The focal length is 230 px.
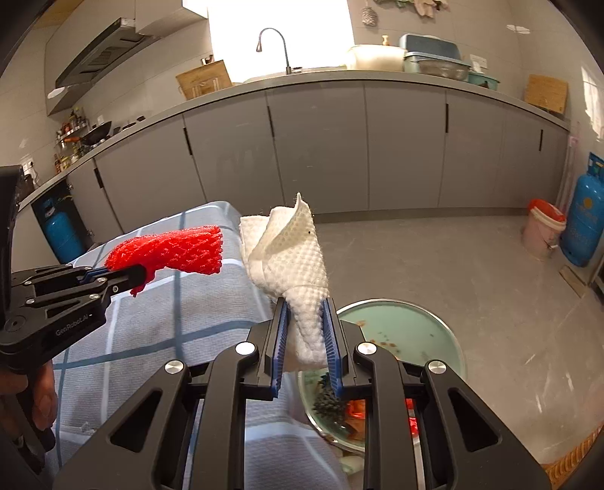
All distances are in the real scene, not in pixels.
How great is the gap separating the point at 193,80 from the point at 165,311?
156.1 centimetres

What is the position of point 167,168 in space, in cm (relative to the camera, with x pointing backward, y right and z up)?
(-106.0, -72.9, 42.8)

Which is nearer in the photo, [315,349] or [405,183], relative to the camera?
[315,349]

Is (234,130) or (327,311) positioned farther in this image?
(234,130)

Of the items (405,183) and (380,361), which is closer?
(380,361)

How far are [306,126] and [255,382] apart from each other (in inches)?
40.90

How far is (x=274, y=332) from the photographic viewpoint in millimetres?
88

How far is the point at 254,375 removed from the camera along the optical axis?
0.066 metres

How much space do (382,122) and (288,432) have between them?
1.086 meters

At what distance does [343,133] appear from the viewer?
937mm

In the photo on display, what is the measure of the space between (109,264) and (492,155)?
4.888 feet

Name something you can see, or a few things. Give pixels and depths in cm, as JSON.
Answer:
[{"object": "white dimpled paper towel", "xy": [290, 256], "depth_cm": 12.8}, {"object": "pale green round basin", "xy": [415, 328], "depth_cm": 31.4}]

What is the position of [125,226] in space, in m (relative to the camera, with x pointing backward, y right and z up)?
(-1.298, -1.252, 0.151)

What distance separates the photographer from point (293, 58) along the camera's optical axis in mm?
1130

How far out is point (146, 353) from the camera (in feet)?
0.590

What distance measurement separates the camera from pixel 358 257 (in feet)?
3.293

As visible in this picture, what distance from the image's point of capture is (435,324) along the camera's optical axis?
0.921ft

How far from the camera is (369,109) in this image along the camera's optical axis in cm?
85.6
